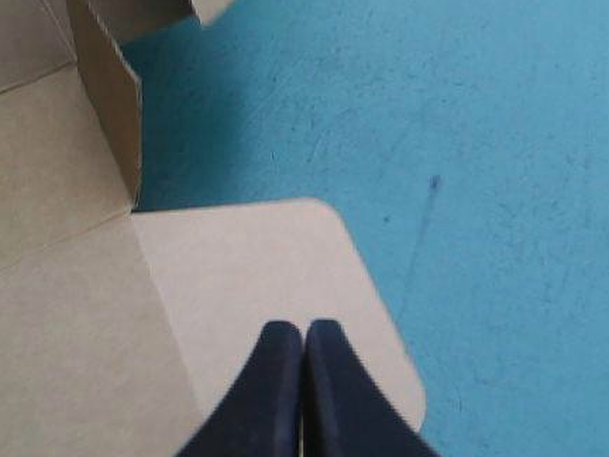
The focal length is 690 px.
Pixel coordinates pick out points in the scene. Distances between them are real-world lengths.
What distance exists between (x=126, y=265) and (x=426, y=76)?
218mm

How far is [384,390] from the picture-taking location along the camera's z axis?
0.350 meters

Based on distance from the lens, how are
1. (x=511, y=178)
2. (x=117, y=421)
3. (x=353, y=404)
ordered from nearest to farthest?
(x=353, y=404), (x=117, y=421), (x=511, y=178)

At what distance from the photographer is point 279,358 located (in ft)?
0.338

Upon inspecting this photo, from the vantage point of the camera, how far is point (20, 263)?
0.357 m

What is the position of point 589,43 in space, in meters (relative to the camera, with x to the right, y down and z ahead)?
(0.185, -0.120, 0.452)

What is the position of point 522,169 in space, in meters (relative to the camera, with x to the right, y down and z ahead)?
(0.127, -0.034, 0.409)

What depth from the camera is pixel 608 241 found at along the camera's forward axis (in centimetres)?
39.2

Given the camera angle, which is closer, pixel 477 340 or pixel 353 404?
pixel 353 404

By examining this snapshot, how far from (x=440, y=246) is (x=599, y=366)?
98mm

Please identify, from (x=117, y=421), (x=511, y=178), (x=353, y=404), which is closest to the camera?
(x=353, y=404)

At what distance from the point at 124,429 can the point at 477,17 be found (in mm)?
331

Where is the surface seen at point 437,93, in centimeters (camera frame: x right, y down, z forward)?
(8.3, -8.4, 43.0)

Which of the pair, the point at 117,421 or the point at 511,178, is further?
the point at 511,178

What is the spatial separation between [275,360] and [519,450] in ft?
0.907

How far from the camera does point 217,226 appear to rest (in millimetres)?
382

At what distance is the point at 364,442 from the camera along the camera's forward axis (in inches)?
3.26

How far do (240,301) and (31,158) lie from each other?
0.462 feet

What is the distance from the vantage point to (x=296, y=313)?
1.193ft

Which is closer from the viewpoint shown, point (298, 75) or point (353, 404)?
point (353, 404)

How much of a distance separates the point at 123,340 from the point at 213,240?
0.071m

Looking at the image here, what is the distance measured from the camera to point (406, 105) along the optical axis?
1.397 ft

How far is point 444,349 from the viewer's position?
36.2 cm
